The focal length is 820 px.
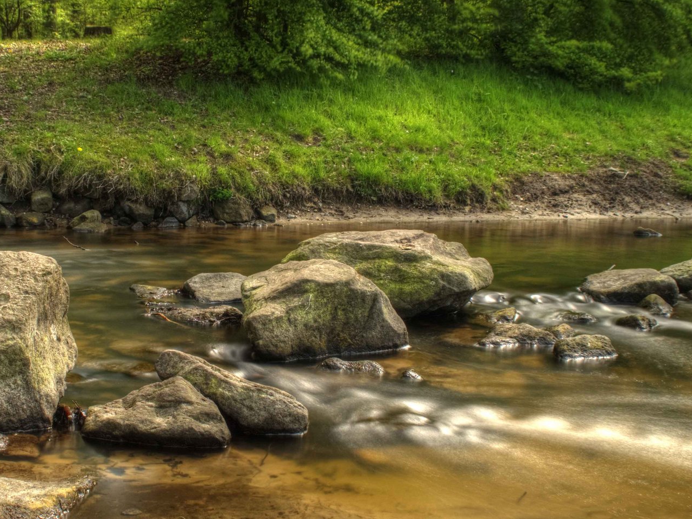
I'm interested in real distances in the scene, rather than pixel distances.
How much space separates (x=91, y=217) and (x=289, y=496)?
12089 millimetres

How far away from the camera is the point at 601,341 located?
25.3ft

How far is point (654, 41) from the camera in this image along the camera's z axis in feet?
85.1

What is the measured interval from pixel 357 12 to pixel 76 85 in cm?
716

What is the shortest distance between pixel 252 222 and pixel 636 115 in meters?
13.4

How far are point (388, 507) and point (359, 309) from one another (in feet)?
10.3

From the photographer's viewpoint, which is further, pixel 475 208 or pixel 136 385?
pixel 475 208

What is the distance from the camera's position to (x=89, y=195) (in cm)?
1569

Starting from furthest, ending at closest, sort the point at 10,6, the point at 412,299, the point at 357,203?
the point at 10,6
the point at 357,203
the point at 412,299

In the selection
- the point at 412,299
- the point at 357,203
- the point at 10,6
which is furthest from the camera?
the point at 10,6

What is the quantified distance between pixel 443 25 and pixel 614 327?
1738cm

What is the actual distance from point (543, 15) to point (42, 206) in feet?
53.5

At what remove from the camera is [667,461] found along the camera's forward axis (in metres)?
5.08

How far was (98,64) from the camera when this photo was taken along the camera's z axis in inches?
803

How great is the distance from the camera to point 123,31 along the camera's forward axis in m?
21.8

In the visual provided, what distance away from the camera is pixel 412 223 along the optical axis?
17.7 m

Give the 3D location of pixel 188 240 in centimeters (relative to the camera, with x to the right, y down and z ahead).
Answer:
(-276, -33, 1408)

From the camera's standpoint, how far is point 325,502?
13.7ft

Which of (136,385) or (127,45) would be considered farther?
(127,45)

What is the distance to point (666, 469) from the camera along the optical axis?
494 centimetres

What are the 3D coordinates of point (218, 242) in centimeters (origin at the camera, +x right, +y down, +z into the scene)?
(-219, -29, 1387)

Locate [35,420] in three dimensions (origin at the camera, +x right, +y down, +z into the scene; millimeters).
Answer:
(-1933, 1002, 4935)

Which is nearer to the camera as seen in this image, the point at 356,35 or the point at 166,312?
the point at 166,312
